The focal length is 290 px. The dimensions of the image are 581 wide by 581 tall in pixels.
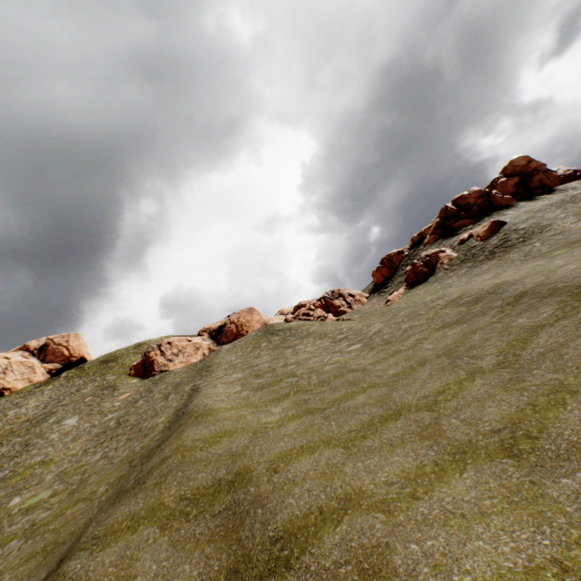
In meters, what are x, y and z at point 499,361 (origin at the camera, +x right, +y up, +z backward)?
(7.43, -2.53, -10.31)

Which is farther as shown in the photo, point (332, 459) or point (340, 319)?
point (340, 319)

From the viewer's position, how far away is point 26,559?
11.7 m

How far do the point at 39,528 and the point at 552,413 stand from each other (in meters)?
21.6

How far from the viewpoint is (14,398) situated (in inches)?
2071

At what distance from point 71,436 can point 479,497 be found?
118 feet

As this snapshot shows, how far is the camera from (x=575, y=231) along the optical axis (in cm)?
2073

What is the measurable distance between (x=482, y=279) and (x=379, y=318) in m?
9.57

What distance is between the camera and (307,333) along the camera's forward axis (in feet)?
104

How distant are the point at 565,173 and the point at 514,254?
100ft

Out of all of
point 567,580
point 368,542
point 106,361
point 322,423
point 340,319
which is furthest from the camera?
point 106,361

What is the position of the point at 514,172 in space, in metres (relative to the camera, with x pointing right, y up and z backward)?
(33.48, 17.59, -43.47)

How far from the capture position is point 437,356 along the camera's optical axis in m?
13.4

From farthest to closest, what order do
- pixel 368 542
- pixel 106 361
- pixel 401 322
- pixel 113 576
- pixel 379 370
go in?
pixel 106 361 > pixel 401 322 > pixel 379 370 > pixel 113 576 > pixel 368 542

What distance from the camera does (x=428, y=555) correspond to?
4848mm

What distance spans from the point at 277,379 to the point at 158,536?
39.2ft

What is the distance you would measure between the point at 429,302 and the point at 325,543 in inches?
833

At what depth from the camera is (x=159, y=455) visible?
1373 centimetres

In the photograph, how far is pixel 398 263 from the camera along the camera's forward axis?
48156 millimetres

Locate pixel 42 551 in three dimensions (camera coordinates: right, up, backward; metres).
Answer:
(-10.04, -10.56, -11.75)

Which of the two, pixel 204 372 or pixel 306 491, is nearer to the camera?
pixel 306 491

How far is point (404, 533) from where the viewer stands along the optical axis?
543 cm

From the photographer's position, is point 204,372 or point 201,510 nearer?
point 201,510
